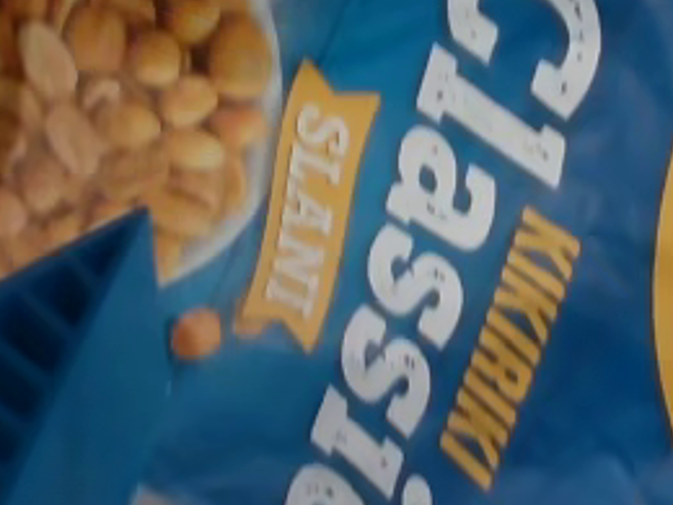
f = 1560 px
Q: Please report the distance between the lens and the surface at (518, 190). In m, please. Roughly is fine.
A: About 0.27 metres from the camera.
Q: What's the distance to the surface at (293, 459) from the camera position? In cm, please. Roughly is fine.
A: It's about 30 centimetres away.
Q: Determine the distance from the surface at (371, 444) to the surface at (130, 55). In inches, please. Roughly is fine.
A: My estimate is 3 inches.
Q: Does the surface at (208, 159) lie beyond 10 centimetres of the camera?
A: yep
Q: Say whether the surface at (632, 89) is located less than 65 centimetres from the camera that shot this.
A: yep
